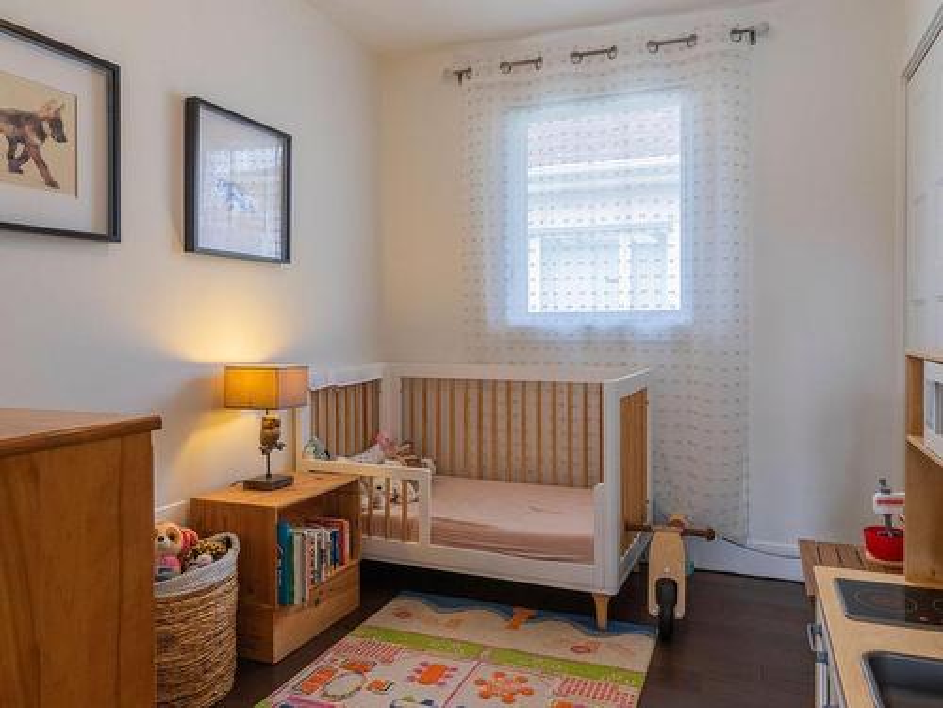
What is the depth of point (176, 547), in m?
2.061
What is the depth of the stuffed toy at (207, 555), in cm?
217.0
